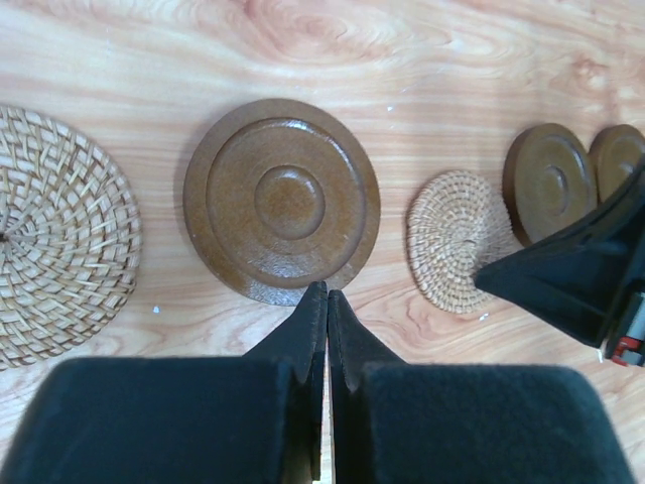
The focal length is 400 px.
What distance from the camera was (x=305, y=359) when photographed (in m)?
0.079

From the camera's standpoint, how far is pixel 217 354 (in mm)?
199

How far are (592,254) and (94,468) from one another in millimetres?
242

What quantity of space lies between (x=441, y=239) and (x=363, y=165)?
7.8cm

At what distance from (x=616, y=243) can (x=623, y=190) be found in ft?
0.099

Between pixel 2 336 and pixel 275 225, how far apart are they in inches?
4.90

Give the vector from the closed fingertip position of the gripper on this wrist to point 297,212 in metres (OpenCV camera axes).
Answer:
(-0.016, -0.037, 0.064)

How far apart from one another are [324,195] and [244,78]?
0.075 meters

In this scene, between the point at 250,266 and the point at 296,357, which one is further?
the point at 250,266

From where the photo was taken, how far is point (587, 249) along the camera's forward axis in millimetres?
206

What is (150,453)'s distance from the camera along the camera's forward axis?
30 mm

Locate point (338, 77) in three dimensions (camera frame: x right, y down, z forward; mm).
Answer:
(6, -101, 235)

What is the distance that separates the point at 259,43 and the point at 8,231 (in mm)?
150

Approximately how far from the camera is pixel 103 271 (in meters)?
0.173

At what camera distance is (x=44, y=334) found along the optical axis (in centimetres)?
16.2

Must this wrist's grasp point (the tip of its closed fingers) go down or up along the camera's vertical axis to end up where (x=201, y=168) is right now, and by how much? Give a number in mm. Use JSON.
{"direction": "up", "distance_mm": 55}

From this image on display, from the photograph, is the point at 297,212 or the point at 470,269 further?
the point at 470,269

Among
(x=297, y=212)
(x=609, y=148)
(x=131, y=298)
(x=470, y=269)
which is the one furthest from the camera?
(x=609, y=148)

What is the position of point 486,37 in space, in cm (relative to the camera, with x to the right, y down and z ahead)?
(12.0, -15.9, 29.7)

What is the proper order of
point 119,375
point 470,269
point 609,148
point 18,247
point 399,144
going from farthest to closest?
point 609,148
point 470,269
point 399,144
point 18,247
point 119,375

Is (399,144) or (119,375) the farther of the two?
(399,144)

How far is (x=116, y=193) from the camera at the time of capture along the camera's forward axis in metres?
0.175

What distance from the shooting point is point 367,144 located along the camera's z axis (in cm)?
24.4

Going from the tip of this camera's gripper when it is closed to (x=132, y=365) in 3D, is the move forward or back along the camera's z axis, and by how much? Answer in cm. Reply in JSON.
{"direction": "back", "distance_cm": 11.5}

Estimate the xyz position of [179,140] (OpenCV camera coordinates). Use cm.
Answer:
(-7.3, -5.2, 19.3)

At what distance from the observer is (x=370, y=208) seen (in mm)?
232

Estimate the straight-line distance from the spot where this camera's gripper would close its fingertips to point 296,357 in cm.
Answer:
7.0
